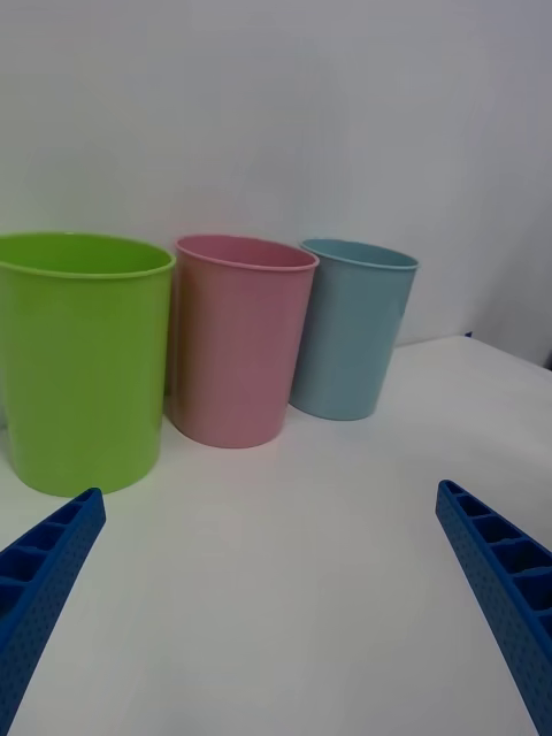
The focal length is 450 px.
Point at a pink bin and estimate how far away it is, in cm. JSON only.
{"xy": [236, 326], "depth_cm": 46.7}
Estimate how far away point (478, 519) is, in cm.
13.1
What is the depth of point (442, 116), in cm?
73.6
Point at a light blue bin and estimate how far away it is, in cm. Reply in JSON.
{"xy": [355, 313], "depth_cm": 57.1}
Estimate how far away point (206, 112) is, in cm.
50.9
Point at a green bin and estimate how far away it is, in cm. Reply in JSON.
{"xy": [83, 346], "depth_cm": 36.8}
